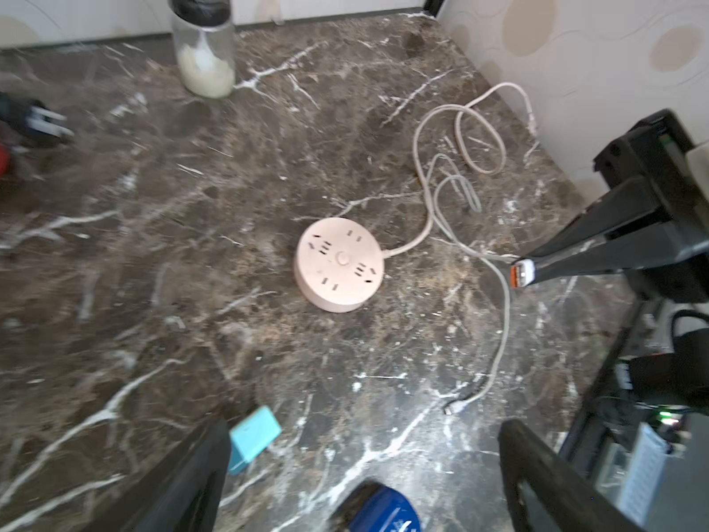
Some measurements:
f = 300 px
Compared with the fingertips, the round pink power strip sits off to the side by 2.5 centimetres left.
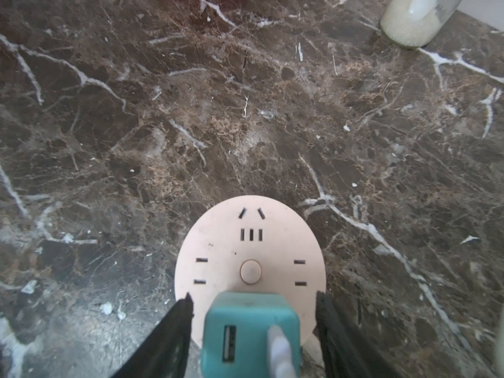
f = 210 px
Compared with the fingertips, the round pink power strip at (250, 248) sits off to the side by 0.4 centimetres left.
